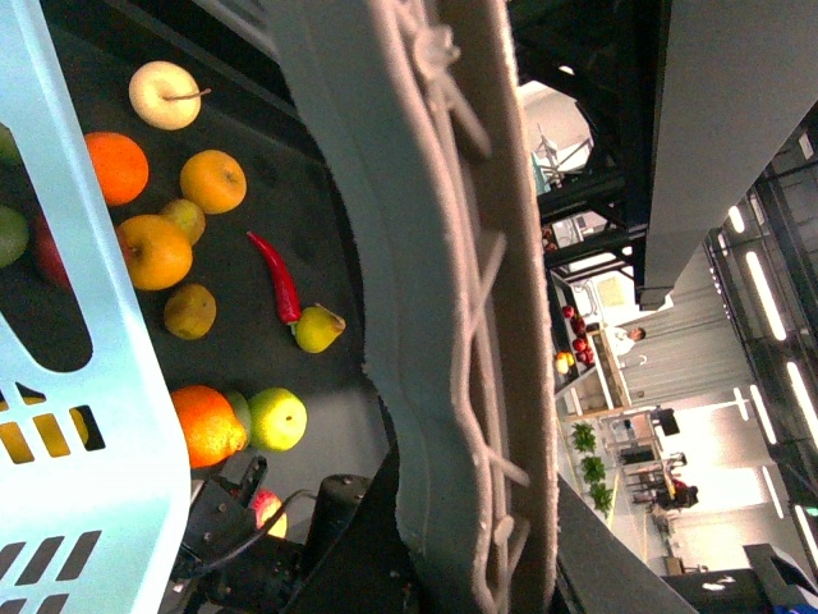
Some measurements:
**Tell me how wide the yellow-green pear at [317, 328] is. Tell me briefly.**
Best guess: 70 mm.

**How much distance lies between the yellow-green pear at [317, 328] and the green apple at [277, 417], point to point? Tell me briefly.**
Looks like 186 mm.

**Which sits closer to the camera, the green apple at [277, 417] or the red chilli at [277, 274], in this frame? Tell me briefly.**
The green apple, it seems.

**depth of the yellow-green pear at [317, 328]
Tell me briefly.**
Estimated at 776 mm.

